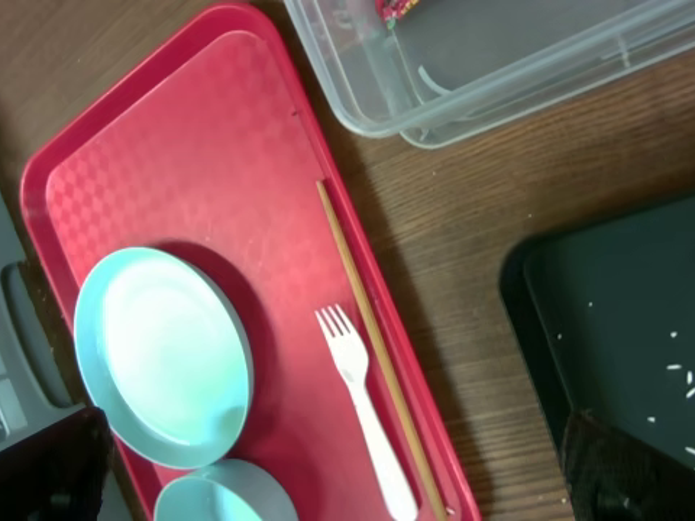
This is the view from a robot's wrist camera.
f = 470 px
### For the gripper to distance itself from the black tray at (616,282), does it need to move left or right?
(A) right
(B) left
B

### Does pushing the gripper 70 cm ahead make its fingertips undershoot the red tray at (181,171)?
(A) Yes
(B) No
B

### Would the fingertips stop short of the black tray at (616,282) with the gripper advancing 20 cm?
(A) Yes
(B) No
B

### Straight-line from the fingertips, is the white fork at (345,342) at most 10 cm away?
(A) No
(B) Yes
A

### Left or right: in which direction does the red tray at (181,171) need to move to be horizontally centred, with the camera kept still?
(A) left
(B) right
B

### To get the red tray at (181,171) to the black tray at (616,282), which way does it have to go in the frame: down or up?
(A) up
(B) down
B

